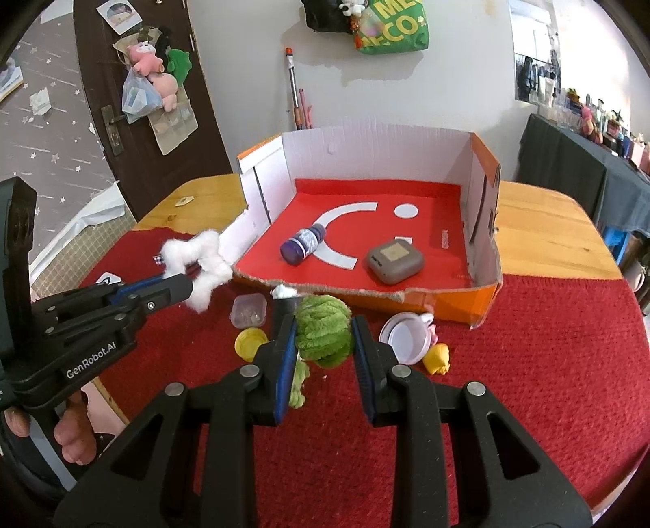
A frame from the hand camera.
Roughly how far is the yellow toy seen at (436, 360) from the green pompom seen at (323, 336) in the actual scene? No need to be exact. 11 cm
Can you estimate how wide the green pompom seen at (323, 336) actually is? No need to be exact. 2 cm
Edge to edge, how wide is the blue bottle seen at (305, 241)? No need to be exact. 3 cm
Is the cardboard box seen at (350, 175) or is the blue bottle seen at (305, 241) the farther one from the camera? the cardboard box
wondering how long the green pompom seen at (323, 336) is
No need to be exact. 3 cm
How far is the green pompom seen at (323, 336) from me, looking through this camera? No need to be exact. 10 cm
